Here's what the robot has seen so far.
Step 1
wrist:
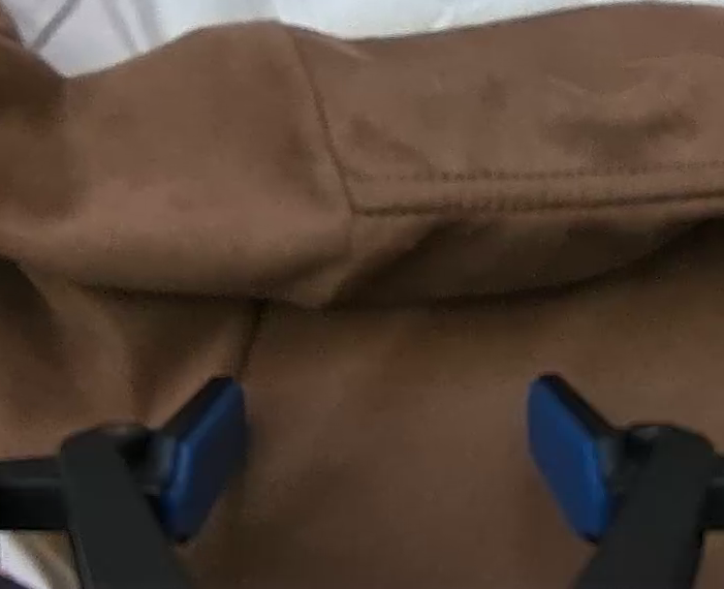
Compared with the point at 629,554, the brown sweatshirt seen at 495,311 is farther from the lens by 122 mm.
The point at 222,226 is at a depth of 162 mm.
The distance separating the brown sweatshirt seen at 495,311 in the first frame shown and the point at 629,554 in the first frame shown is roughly 124 mm.
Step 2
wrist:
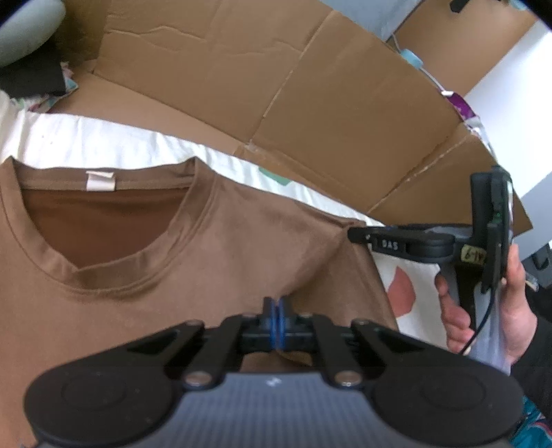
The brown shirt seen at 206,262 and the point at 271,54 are 237 mm apart.
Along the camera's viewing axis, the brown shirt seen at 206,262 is 184 mm out.
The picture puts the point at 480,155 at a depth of 219 mm.
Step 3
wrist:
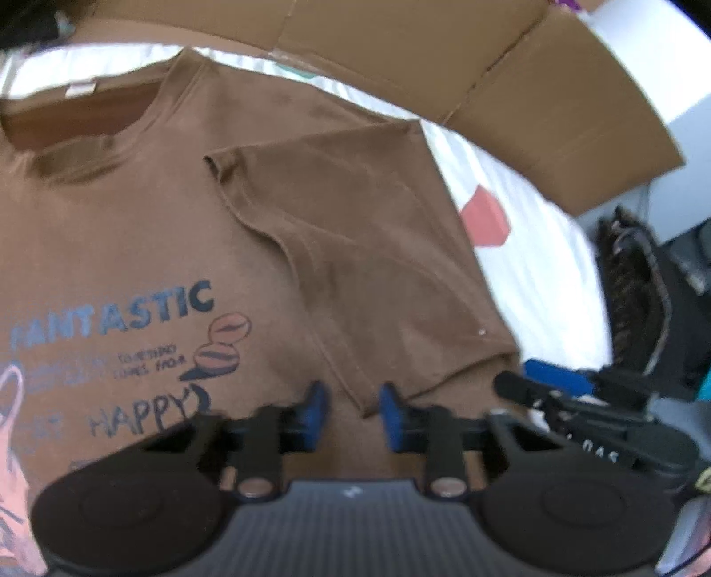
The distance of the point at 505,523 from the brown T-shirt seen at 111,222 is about 186 mm.
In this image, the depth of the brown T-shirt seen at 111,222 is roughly 127 mm.
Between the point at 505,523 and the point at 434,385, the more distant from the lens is the point at 434,385.
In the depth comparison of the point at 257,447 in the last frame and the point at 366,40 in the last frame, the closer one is the point at 257,447 in the last frame.
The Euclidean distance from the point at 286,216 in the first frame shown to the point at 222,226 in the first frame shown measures 14 mm.
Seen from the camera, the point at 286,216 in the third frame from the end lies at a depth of 163 mm.
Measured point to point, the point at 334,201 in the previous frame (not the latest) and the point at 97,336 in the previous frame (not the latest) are 295 mm apart.
